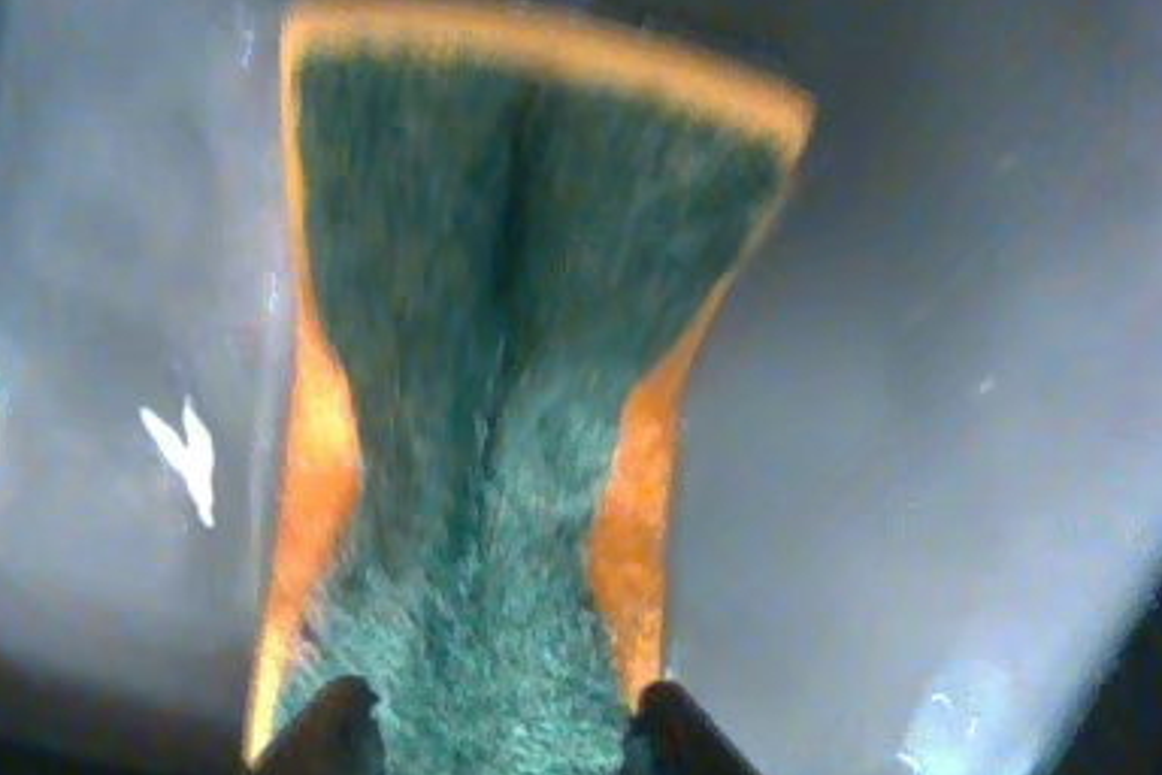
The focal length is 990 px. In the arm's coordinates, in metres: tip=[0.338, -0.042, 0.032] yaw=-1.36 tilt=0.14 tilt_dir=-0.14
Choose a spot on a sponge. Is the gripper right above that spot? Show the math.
Sponge: at (540, 155)
Going straight down, the gripper lands at: (486, 557)
Offset right in the picture ≈ 0.007 m
Offset up in the picture ≈ 0.051 m
Picture right, in the arm's axes = (cos(yaw), sin(yaw)) = (cos(-1.36), sin(-1.36)) = (0.209, -0.978)
Picture up, in the arm's axes = (-sin(yaw), cos(yaw)) = (0.978, 0.209)
Move = offset right * picture right + offset up * picture up = 0.007 * (0.209, -0.978) + 0.051 * (0.978, 0.209) = (0.051, 0.004) m
Target = tip + move = (0.338, -0.042) + (0.051, 0.004) = (0.389, -0.038) m
Distance to move = sqrt(0.051^2 + 0.004^2) = 0.051 m
Lined up (within 0.02 m)? 0.051 >= 0.02, so no
